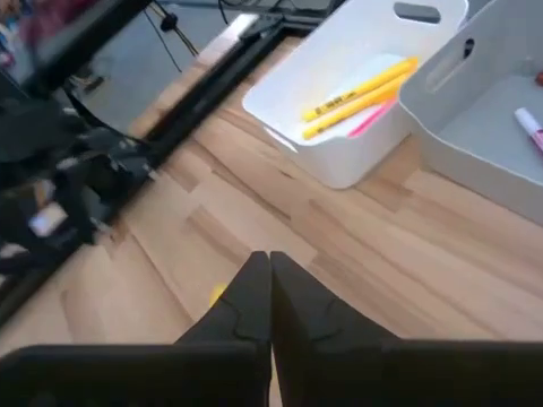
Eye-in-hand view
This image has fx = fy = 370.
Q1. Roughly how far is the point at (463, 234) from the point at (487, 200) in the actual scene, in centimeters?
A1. ~3.6 cm

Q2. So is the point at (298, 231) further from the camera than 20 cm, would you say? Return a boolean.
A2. true

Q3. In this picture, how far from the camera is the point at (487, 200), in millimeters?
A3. ~314 mm

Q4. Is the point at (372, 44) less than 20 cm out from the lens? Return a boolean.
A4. false

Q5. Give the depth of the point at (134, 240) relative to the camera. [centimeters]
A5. ~48.0 cm

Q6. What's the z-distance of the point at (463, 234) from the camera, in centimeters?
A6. ~30.6 cm

